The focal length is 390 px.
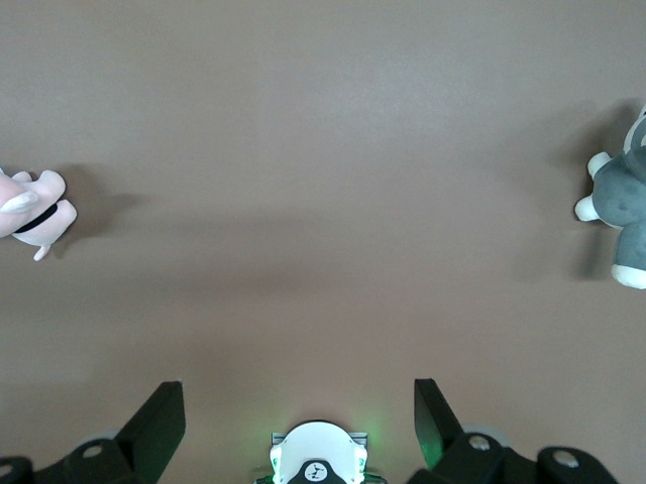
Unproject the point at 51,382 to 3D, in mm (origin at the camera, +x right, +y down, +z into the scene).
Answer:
(-527, 268, 745)

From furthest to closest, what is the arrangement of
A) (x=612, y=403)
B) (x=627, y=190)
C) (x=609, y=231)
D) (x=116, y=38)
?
(x=612, y=403) > (x=609, y=231) > (x=116, y=38) > (x=627, y=190)

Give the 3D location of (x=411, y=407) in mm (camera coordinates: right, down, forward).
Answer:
(165, 316, 746)

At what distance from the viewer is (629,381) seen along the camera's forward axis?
2.378 ft

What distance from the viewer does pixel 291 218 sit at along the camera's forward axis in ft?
2.16

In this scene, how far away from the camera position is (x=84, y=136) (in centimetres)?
63.1

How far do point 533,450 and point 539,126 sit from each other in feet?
2.03

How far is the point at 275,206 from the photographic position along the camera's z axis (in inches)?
25.79

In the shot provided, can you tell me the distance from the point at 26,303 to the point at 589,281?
101.0 cm

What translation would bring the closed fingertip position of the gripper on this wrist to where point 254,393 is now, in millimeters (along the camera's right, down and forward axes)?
(-124, 228, 581)

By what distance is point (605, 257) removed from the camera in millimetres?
668

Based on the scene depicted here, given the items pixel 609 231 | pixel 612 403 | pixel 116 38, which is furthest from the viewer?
pixel 612 403

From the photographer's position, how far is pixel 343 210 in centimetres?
65.5

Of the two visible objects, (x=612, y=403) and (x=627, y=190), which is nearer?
(x=627, y=190)

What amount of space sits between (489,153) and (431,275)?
0.22 metres

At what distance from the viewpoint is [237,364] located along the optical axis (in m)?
0.73

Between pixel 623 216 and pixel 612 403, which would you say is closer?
pixel 623 216

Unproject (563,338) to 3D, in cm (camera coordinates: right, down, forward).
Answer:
(43.4, 17.3, 70.5)

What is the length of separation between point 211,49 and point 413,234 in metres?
0.43

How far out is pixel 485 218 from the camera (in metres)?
0.65

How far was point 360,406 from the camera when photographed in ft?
2.45

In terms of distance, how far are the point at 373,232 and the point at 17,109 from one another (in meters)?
0.61

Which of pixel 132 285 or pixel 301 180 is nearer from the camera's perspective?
pixel 301 180

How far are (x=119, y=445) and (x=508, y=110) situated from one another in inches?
26.18

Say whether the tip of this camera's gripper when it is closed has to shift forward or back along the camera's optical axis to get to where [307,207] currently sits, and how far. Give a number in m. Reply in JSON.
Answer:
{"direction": "forward", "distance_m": 0.490}

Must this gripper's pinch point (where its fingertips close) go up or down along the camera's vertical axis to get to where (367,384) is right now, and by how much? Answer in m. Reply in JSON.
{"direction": "down", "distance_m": 0.207}

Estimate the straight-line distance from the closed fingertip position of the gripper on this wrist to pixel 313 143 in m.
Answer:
0.52
